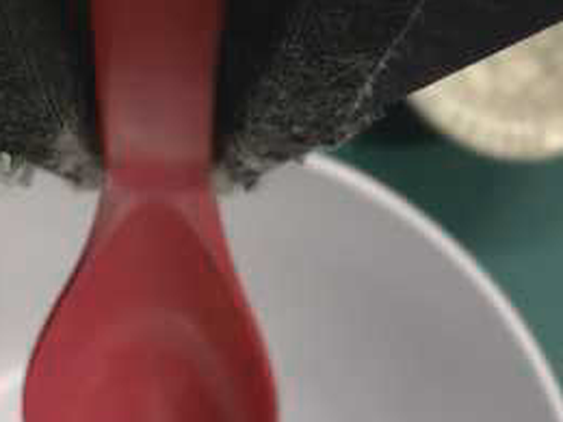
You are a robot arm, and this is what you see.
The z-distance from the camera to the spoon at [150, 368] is 7 in.
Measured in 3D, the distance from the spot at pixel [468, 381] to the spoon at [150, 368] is 4 in.
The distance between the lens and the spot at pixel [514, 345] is 10 in.
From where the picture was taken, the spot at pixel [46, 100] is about 5 in away.
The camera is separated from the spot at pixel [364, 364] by 11 in.
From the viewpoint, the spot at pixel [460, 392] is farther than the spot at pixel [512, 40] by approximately 6 in.
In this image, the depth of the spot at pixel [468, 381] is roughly 10 in.
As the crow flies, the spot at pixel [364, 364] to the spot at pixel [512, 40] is 7 in.
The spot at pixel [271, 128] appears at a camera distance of 5 in.
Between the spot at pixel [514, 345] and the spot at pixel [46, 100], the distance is 6 in.
